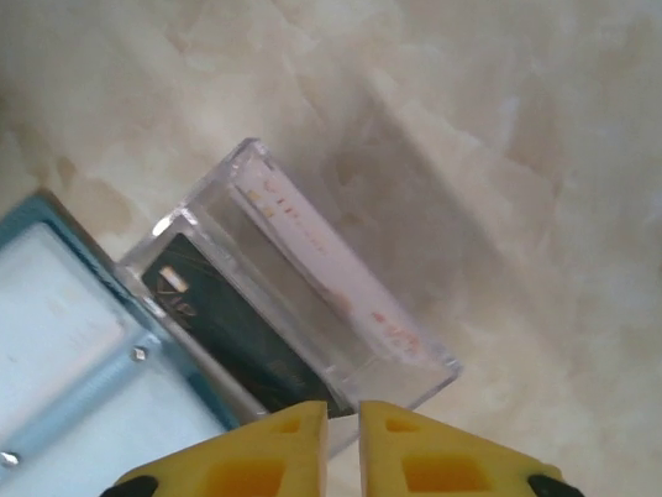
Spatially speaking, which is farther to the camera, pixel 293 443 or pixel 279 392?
pixel 279 392

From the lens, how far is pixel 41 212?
19.9 cm

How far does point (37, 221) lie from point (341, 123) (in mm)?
131

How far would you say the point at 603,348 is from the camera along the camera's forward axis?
23.2cm

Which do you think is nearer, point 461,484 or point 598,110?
point 461,484

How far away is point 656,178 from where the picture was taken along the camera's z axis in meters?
0.222

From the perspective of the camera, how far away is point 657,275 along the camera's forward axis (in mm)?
229

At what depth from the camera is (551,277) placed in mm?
225

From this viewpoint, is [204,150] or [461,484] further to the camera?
[204,150]

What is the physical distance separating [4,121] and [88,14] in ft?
0.182

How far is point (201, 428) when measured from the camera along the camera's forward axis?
0.658ft

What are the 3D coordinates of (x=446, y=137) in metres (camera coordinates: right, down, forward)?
(0.051, -0.049, 0.212)

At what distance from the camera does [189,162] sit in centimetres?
20.5

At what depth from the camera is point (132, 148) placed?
203 millimetres

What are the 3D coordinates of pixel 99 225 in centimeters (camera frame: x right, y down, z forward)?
(-9.8, -1.0, 20.6)

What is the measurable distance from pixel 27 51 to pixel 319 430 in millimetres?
199

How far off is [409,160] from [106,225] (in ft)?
0.435

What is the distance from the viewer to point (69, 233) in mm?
201

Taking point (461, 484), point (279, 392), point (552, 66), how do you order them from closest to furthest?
1. point (461, 484)
2. point (279, 392)
3. point (552, 66)

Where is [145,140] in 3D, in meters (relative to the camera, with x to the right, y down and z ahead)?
(-0.077, -0.045, 0.203)

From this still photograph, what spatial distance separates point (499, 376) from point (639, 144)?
0.126m

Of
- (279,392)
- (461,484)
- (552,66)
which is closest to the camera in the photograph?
(461,484)

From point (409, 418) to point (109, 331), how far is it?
0.162 m
